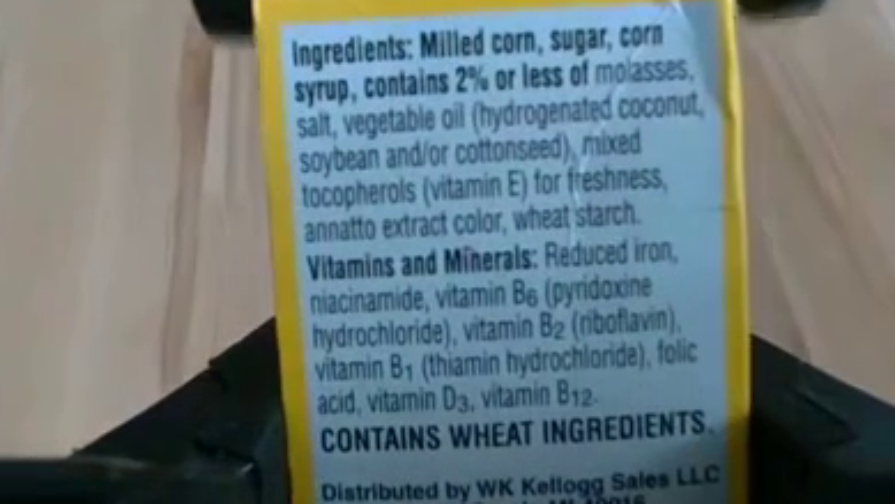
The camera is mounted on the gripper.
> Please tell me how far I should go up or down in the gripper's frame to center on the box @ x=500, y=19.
5cm up
